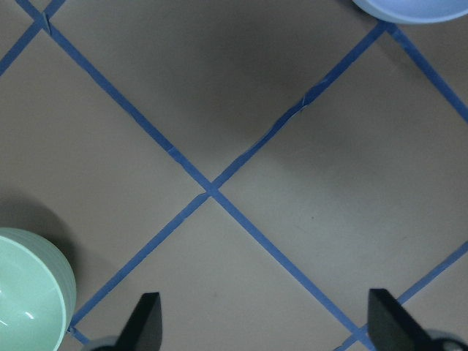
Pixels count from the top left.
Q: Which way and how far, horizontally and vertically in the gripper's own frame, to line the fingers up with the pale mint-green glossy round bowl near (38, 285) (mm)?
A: Left 232 millimeters, down 86 millimeters
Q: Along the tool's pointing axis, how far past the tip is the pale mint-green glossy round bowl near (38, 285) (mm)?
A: 202 millimeters
